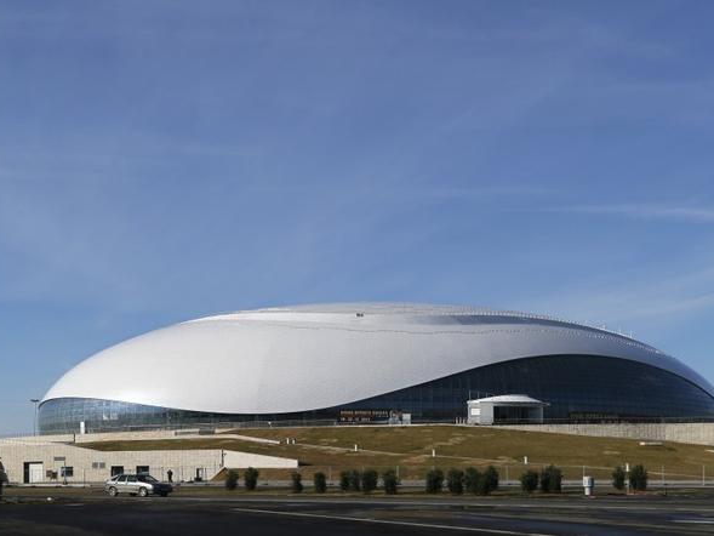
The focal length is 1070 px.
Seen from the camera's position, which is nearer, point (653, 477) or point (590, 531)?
point (590, 531)

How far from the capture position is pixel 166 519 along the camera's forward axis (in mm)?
35931

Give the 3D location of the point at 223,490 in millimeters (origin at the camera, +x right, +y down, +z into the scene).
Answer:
(-7868, 13131, 63038)

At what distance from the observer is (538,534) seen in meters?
27.5

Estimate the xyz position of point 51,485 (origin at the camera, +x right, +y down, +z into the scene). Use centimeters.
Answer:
(-2253, 1605, 7888)

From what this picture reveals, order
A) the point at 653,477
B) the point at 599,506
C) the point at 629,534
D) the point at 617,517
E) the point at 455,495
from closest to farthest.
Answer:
the point at 629,534
the point at 617,517
the point at 599,506
the point at 455,495
the point at 653,477

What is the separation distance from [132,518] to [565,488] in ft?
93.3

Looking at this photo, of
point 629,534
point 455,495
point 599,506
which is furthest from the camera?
point 455,495

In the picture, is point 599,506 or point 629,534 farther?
point 599,506

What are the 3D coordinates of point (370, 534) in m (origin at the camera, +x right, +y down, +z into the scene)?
(0.36, 7.18, 28.79)

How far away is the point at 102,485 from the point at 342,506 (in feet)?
132

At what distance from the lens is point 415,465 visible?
76.7 metres

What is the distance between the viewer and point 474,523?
31.9 metres

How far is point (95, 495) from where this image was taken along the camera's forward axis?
6079 cm

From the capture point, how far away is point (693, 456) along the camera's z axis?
7923 cm

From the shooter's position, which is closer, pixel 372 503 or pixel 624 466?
pixel 372 503

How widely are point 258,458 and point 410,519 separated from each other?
151ft

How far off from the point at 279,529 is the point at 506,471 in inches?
1503

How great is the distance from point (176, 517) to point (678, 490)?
1121 inches

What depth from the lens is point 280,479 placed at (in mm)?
72421

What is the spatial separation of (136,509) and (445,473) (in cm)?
2986

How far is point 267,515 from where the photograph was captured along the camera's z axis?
36.9 m

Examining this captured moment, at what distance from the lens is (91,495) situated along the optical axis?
60849 mm
